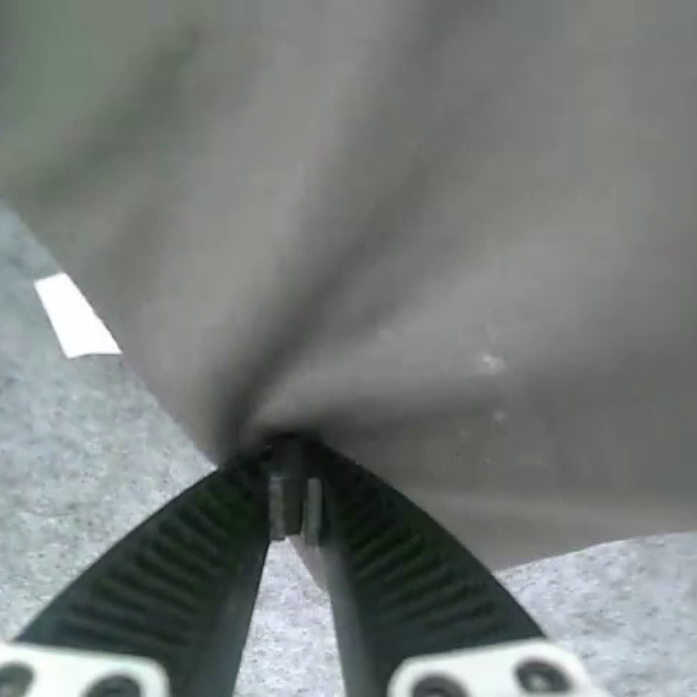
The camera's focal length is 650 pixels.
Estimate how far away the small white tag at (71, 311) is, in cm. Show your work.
Physical size ≈ 1.8 cm
Opposite edges: (53, 275), (93, 354)
Apparent size = √((93 - 53)² + (354 - 275)²) = 89 px
Depth = focal length · physical size / apparent size = 650 · 1.8 / 89 = 13.1 cm
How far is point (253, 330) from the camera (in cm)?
12.1
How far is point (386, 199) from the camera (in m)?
0.110
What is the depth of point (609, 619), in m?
0.164
